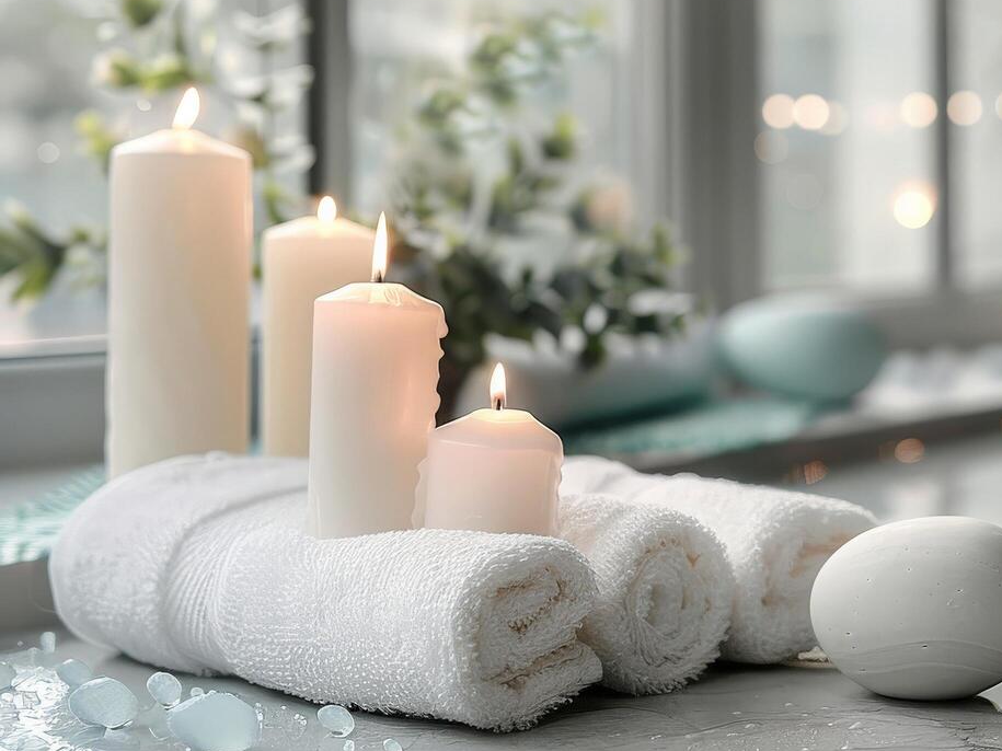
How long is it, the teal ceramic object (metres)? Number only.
0.119
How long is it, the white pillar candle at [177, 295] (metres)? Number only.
0.174
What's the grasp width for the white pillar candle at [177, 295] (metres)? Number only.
0.064
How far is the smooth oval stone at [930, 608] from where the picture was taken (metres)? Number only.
0.982
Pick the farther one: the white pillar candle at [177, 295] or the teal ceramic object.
teal ceramic object
